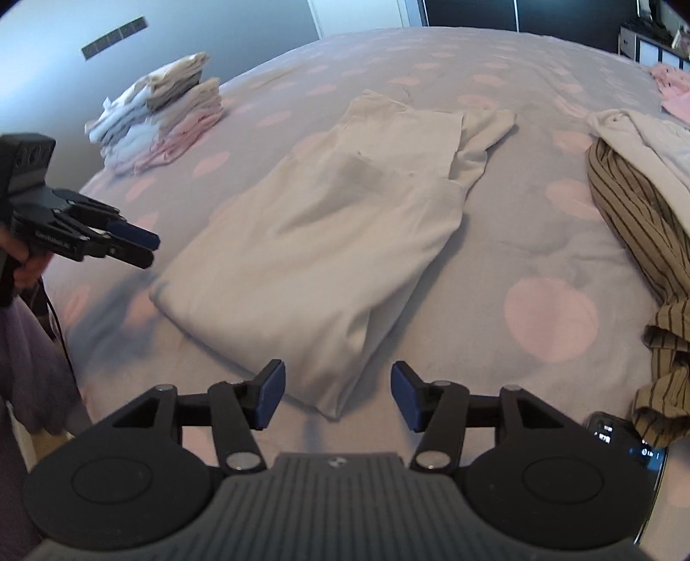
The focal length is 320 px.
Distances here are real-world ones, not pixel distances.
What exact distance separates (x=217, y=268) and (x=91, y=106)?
74.26 inches

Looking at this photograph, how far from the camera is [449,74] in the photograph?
0.54m

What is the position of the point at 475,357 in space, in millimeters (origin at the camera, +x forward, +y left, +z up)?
(189, -85, -42)

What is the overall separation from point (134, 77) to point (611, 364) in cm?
224.6

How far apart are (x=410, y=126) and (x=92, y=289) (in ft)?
1.57

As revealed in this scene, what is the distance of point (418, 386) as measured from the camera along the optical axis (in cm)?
10.0

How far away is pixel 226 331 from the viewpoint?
0.713 ft

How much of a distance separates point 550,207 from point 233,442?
31.1cm

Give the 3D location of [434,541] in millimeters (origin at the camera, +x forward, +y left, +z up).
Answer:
(36, -14, -37)

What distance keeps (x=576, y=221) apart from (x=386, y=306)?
0.20 m

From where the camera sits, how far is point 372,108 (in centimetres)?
41.2

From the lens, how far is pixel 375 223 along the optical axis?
25.7cm

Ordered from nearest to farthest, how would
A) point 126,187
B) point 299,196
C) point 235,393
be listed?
point 235,393 → point 299,196 → point 126,187

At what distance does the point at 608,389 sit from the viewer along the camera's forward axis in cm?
14.6

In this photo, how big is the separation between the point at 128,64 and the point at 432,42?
1694 millimetres

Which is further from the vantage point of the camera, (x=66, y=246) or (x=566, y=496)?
(x=66, y=246)

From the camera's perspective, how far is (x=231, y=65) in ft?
5.89

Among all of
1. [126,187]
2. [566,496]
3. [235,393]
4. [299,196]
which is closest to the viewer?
[566,496]

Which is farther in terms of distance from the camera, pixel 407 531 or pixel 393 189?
pixel 393 189

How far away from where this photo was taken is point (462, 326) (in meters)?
0.20

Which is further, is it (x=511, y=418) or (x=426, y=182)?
(x=426, y=182)

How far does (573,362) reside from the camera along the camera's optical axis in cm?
16.5

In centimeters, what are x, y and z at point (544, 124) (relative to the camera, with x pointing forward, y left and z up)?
(34.9, -29.1, 23.7)
